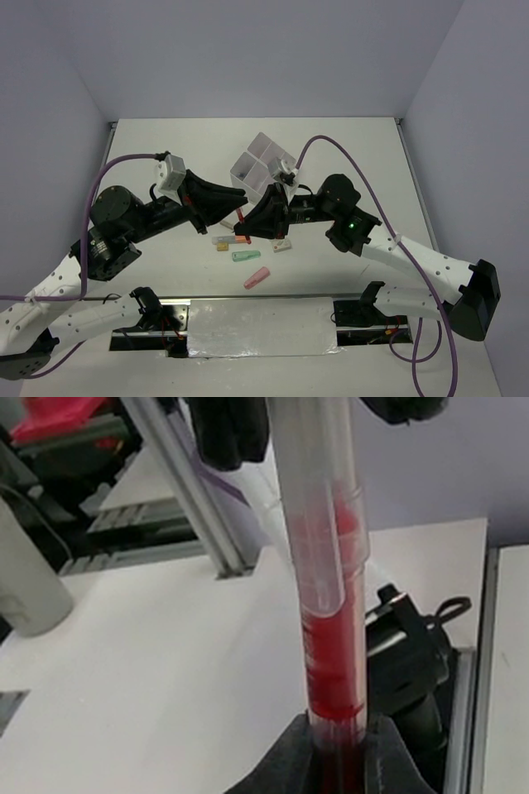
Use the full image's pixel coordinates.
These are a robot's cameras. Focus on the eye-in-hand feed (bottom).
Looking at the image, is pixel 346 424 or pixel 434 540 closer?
pixel 346 424

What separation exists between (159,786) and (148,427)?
1.174 ft

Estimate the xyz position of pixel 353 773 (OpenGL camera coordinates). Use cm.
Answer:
(1.4, -2.7, -10.5)

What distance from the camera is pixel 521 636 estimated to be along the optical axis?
60.5cm

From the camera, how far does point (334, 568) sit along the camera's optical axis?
0.104 m

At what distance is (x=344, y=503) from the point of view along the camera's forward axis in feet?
0.320

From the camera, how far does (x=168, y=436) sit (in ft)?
2.467

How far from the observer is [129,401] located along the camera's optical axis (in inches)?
28.74

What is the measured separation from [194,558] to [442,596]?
36.0cm

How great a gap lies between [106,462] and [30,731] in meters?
0.803

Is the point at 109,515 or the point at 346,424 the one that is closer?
the point at 346,424

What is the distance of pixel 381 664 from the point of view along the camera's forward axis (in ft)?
1.493

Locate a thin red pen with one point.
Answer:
(326, 602)

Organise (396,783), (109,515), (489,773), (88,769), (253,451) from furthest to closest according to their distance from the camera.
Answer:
(109,515)
(88,769)
(489,773)
(396,783)
(253,451)

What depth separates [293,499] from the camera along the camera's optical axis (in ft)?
0.317

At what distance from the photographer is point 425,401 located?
0.069 meters

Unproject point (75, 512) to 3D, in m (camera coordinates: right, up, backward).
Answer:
(-0.528, 0.235, -2.111)

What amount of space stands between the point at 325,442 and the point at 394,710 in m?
0.403
